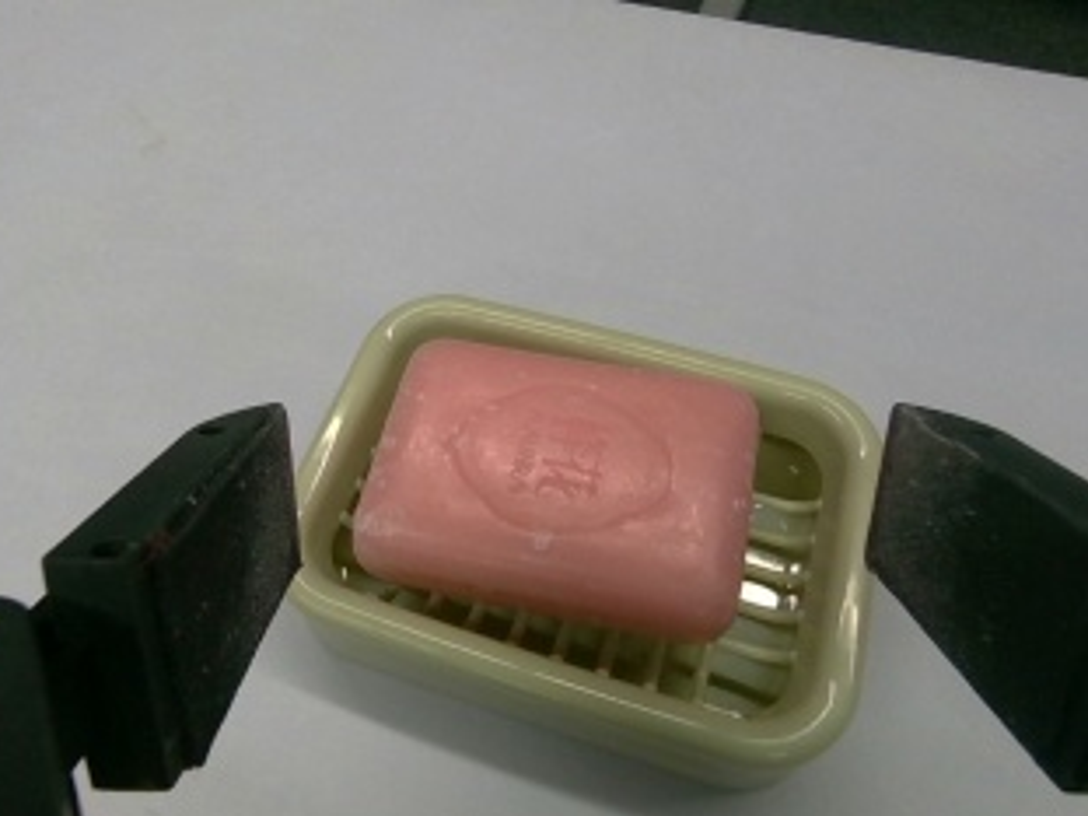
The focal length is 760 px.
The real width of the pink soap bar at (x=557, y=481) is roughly 52mm.
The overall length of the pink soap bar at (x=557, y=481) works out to 76mm.
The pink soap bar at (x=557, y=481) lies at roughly 150mm from the camera.
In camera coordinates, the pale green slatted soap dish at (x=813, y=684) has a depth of 144mm.
